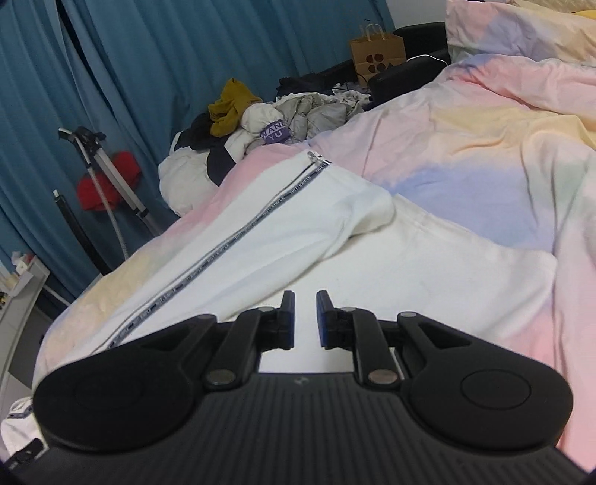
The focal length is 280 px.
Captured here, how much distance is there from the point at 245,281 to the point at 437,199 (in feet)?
0.922

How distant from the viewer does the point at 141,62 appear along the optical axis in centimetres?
107.9

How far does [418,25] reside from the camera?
3.700ft

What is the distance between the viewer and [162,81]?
1180mm

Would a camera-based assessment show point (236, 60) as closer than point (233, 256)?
No

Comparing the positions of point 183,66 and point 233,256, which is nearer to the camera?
point 233,256

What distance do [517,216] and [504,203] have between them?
28 millimetres

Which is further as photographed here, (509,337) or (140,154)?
(140,154)

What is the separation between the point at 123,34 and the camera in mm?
946

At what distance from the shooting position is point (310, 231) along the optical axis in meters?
0.379

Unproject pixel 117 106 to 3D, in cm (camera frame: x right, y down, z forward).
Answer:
(-101.3, -70.8, 113.8)

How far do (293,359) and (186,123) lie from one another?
4.803 ft

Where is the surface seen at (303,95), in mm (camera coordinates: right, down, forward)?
(1, -585, 1054)

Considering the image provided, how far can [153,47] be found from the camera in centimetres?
106.2

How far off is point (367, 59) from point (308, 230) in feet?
4.382

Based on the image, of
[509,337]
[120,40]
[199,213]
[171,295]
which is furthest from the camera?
[120,40]

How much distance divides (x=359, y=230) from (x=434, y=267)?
0.105 metres

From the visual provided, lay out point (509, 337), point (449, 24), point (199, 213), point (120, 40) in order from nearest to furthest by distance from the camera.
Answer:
point (509, 337)
point (199, 213)
point (449, 24)
point (120, 40)

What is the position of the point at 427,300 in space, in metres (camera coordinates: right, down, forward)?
(0.125, 0.065, 0.256)

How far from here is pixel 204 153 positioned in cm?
112.4

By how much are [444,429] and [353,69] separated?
1.745m

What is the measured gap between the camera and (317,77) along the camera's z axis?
1336 mm

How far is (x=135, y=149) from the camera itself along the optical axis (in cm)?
129.1
